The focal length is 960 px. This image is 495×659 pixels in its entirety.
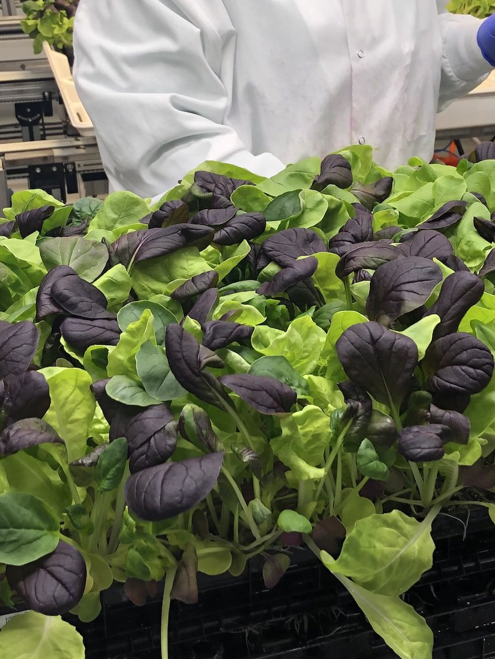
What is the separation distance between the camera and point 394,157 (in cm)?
159

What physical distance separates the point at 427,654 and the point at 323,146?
3.38ft

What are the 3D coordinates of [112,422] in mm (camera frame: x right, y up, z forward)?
(-91, -62, 659)

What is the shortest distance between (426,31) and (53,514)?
1.22m

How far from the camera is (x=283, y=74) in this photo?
146 cm

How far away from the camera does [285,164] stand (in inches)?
56.4

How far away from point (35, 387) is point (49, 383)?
41 mm

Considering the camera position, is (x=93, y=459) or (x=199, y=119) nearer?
(x=93, y=459)

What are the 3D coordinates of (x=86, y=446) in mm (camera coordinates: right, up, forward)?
(-113, -81, 685)

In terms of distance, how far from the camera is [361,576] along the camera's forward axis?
2.08 feet

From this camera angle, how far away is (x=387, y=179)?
3.39 ft

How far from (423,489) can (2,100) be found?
199cm

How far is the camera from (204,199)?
3.09ft

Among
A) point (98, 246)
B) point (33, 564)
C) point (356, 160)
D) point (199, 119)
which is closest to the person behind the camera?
point (33, 564)

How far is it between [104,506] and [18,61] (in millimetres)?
4176

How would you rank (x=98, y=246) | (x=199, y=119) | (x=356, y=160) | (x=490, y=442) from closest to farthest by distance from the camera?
(x=490, y=442) < (x=98, y=246) < (x=356, y=160) < (x=199, y=119)

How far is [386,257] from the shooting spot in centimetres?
79

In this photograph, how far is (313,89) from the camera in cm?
147

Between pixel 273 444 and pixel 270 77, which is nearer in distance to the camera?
pixel 273 444

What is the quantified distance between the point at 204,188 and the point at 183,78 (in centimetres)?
49

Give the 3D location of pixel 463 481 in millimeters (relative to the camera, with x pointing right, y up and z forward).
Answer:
(153, -107, 693)

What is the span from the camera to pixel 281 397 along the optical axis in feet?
2.02
